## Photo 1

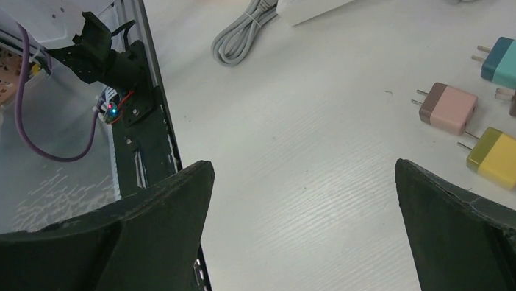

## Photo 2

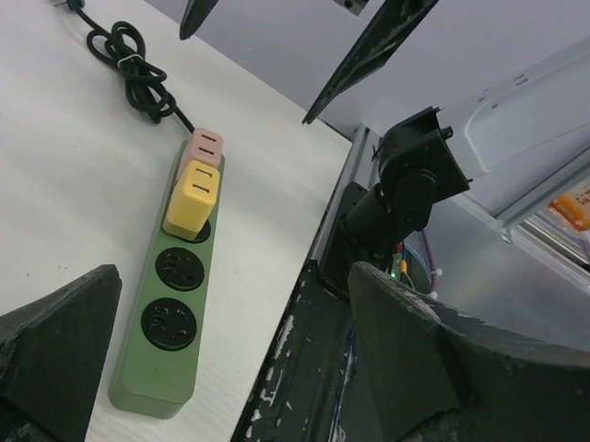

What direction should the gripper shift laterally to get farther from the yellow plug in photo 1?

Left

